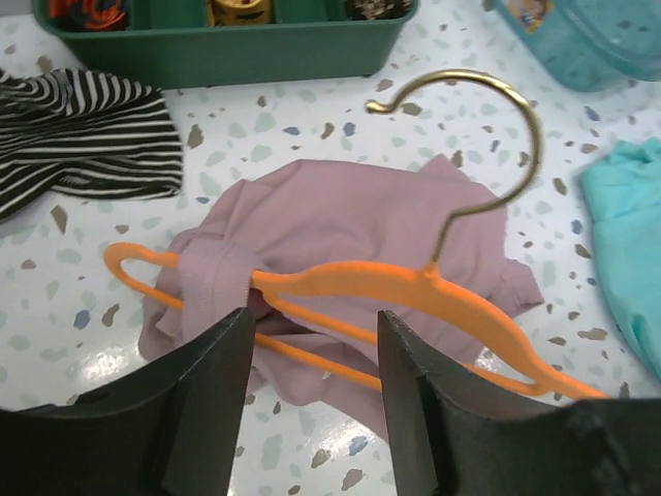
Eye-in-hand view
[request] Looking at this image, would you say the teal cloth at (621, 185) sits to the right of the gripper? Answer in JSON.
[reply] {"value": true}
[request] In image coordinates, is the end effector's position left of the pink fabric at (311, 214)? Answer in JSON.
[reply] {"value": false}
